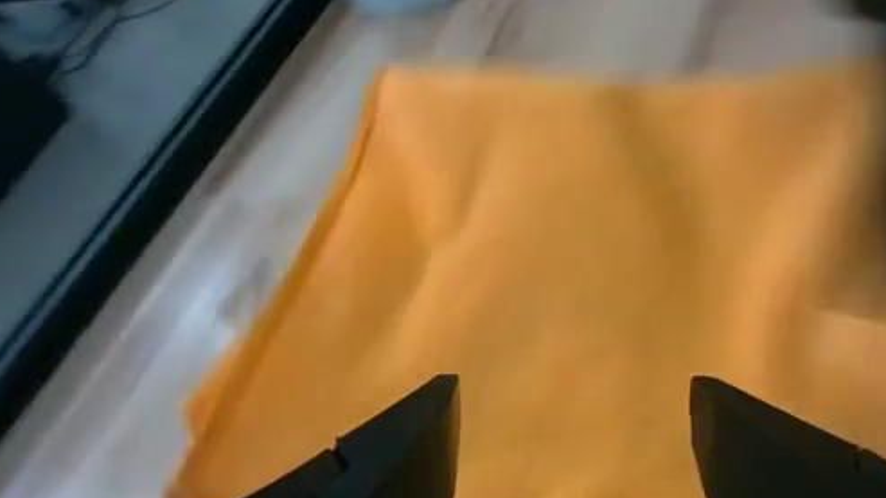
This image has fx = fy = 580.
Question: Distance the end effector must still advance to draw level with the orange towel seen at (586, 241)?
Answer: 12 centimetres.

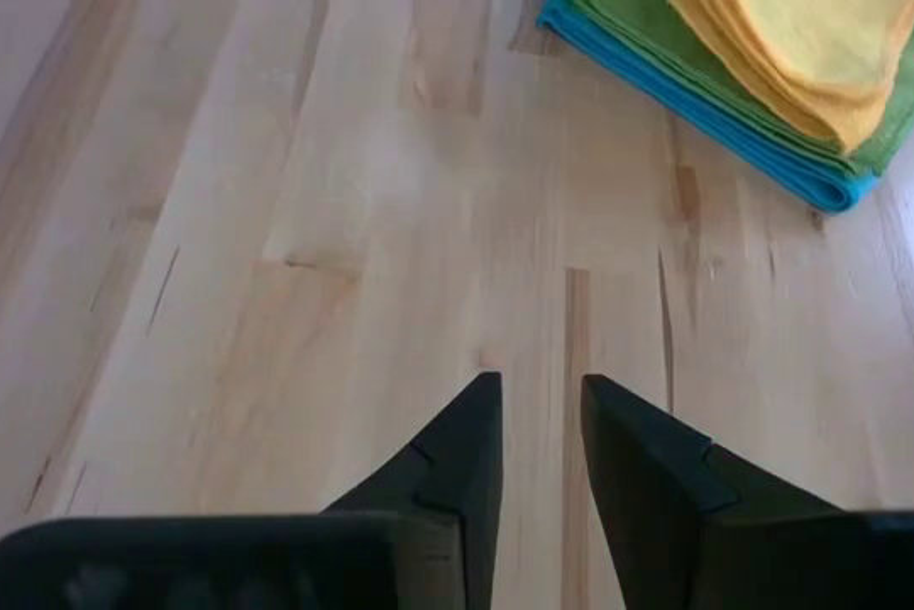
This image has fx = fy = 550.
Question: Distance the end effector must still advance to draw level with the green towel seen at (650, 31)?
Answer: 22 centimetres.

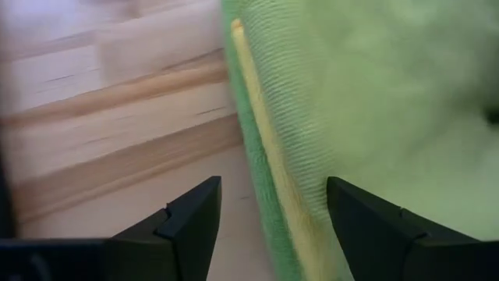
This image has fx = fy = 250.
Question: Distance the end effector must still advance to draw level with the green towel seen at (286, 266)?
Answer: 1 centimetre.

